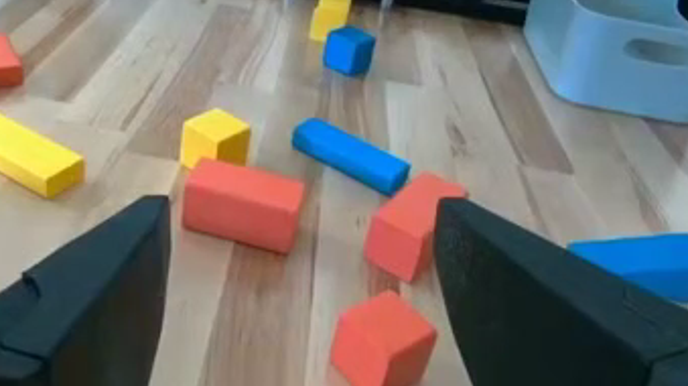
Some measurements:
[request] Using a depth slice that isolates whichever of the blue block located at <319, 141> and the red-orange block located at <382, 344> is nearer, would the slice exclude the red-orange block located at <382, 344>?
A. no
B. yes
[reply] A. no
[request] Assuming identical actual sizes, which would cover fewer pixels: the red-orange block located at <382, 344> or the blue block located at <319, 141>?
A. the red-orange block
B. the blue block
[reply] B. the blue block
